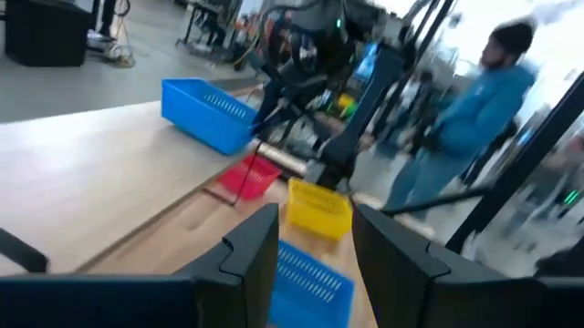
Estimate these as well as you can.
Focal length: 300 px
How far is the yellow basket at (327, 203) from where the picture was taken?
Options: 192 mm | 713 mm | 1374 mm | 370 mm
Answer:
713 mm
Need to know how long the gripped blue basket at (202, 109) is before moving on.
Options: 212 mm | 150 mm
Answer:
150 mm
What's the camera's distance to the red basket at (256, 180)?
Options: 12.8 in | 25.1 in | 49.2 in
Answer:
25.1 in
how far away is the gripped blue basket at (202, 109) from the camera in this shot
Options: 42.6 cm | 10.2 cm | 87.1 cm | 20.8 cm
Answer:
42.6 cm
